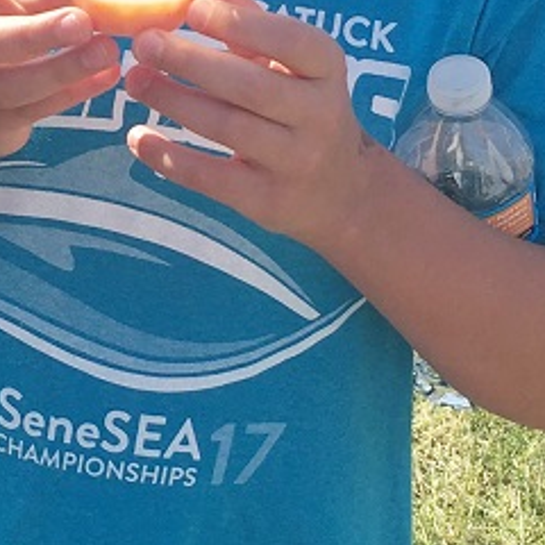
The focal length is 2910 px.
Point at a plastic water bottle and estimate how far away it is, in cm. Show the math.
Position in the image: (468, 164)
Endpoints: (464, 407), (473, 53)
Size in pixels = √((473 - 464)² + (407 - 53)²) = 354 px
Actual size ≈ 15.5 cm
Distance = focal length × actual size / size in pixels = 2910 × 15.5 / 354 = 127.4 cm
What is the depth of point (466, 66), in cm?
126.4
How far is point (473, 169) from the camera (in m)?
1.273
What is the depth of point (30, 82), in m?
1.230
